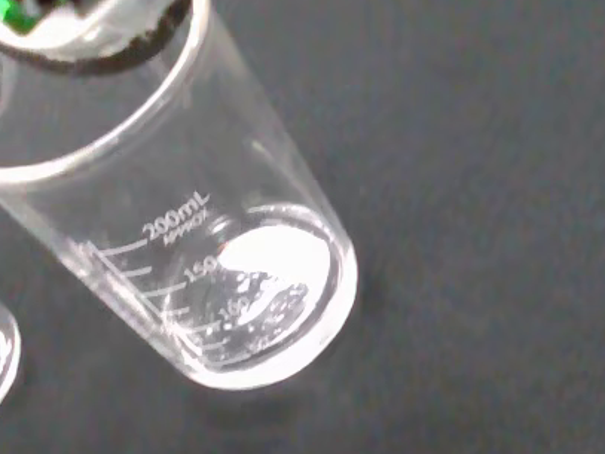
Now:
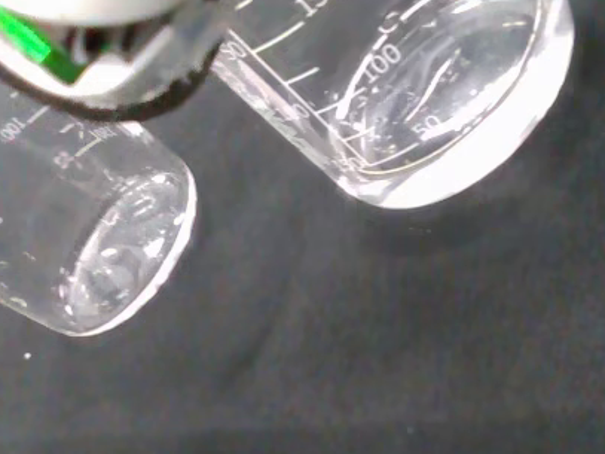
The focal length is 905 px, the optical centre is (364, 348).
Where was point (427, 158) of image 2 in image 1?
[252, 361]
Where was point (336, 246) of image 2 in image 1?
[166, 409]
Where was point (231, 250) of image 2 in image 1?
[60, 397]
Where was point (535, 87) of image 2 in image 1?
[333, 317]
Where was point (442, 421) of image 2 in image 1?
out of view
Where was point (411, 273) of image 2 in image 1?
[234, 442]
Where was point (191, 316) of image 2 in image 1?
[21, 453]
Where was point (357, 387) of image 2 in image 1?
out of view
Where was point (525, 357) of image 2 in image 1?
out of view
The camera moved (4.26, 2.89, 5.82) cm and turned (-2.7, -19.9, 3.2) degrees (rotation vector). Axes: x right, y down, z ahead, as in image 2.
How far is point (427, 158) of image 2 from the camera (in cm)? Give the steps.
Match in image 1: (252, 361)
Lens distortion: small
Without the rotation = (252, 361) rotated by (2.7, 19.9, -3.2) degrees = (570, 315)
Shift in y = 315 - 158 = 157 px
Pixels from centre = 315 - 348 = -33 px
Depth = (focal length * move down - pixels from centre * move ahead) / shift = (905 * 2.89 - (-33) * 5.82) / 157 = (2615.45 - (-192.06)) / 157 = 2807.51 / 157 = 17.9 cm
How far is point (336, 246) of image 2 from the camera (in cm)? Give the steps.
Match in image 1: (166, 409)
Lens distortion: small
Without the rotation = (166, 409) rotated by (2.7, 19.9, -3.2) degrees = (487, 367)
Shift in x = 487 - 336 = 151 px
Pixels from centre = 487 - 364 = 123 px
Depth = (focal length * move right - pixels from centre * move ahead) / shift = (905 * 4.26 - 123 * 5.82) / 151 = (3855.3 - 715.86) / 151 = 3139.44 / 151 = 20.8 cm
